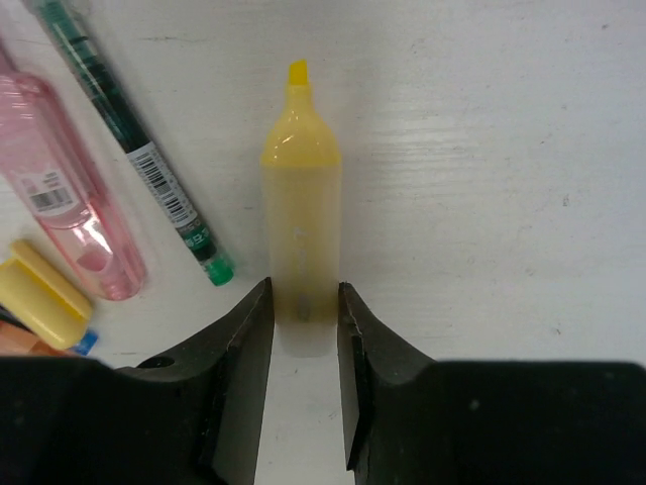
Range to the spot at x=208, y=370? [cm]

6.7

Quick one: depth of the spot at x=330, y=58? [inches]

4.8

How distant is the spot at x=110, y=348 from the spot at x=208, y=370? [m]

0.146

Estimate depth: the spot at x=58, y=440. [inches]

1.3

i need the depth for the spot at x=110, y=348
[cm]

18.6

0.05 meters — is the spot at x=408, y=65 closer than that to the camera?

No

